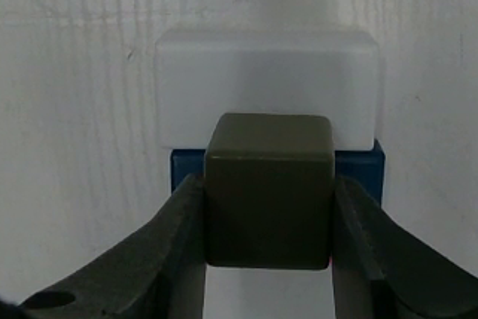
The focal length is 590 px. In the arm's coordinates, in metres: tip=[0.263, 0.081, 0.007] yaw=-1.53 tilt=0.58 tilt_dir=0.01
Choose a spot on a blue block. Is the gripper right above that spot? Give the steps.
Blue block: pixel (364, 167)
Where the gripper would land: (273, 169)
Gap right in the image ≈ 0.025 m
Gap up in the image ≈ -0.004 m
Image right, in the arm's axes = (cos(yaw), sin(yaw)) = (cos(-1.53), sin(-1.53)) = (0.041, -0.999)
Image up, in the arm's axes = (-sin(yaw), cos(yaw)) = (0.999, 0.041)
Move = gap right × image right + gap up × image up = 0.025 × (0.041, -0.999) + (-0.004) × (0.999, 0.041) = (-0.003, -0.025) m
Goal = tip + move = (0.263, 0.081) + (-0.003, -0.025) = (0.260, 0.056) m
Distance to move = √((-0.003)² + (-0.025)²) = 0.025 m
Lined up (within 0.02 m)? 0.025 ≥ 0.02, so no
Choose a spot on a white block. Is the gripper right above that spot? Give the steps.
White block: pixel (215, 73)
Where the gripper would land: (273, 169)
Gap right in the image ≈ -0.015 m
Gap up in the image ≈ 0.022 m
Image right, in the arm's axes = (cos(yaw), sin(yaw)) = (cos(-1.53), sin(-1.53)) = (0.041, -0.999)
Image up, in the arm's axes = (-sin(yaw), cos(yaw)) = (0.999, 0.041)
Move = gap right × image right + gap up × image up = -0.015 × (0.041, -0.999) + 0.022 × (0.999, 0.041) = (0.021, 0.016) m
Goal = tip + move = (0.263, 0.081) + (0.021, 0.016) = (0.284, 0.097) m
Distance to move = √(0.021² + 0.016²) = 0.026 m
Lined up (within 0.02 m)? 0.026 ≥ 0.02, so no
